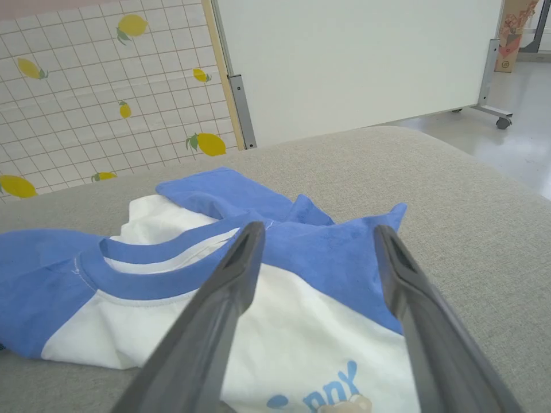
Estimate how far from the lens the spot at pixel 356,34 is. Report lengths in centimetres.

About 104.5 cm

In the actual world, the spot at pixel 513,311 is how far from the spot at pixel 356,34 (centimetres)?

About 114.4 cm

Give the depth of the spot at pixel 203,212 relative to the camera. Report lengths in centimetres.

About 29.4 cm

